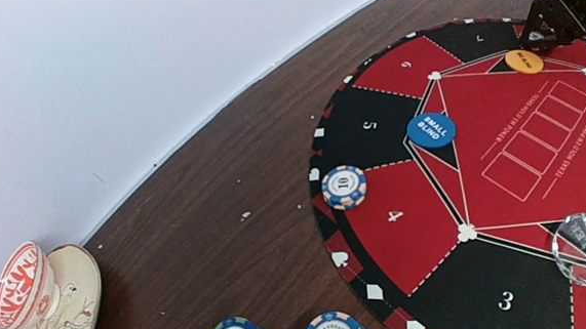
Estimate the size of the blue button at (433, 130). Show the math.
Real span ≈ 4.8 cm
Edges: (407, 130), (456, 130)
Span in pixels = 456 - 407 = 49 px
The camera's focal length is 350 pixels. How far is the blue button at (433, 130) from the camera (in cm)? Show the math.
Depth = focal length * real span / span in pixels = 350 * 4.8 / 49 = 34.3 cm
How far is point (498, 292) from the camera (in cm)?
22.9
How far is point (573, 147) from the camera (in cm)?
27.1
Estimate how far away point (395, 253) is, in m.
0.269
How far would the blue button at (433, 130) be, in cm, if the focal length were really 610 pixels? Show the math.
Depth = focal length * real span / span in pixels = 610 * 4.8 / 49 = 59.8 cm
